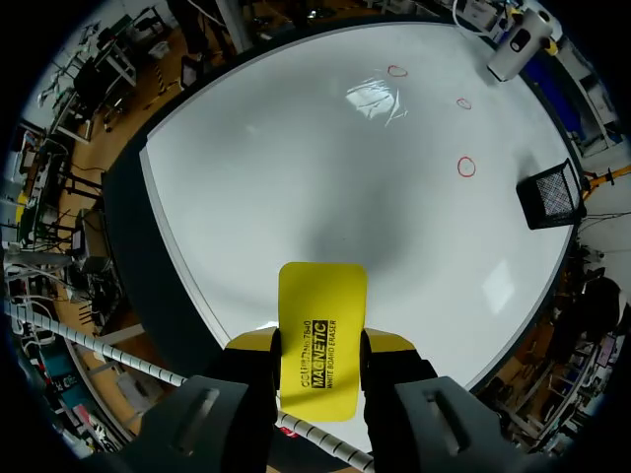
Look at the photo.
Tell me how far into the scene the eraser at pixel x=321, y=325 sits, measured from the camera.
It's 9.9 centimeters away.
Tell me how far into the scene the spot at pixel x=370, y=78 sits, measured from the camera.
It's 21.1 centimeters away.
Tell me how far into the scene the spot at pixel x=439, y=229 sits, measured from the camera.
It's 19.6 centimeters away.
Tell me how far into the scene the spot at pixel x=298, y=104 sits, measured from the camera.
It's 20.9 centimeters away.
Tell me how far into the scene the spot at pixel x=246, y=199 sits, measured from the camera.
It's 20.2 centimeters away.
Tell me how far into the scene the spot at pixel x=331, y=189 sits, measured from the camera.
It's 20.1 centimeters away.
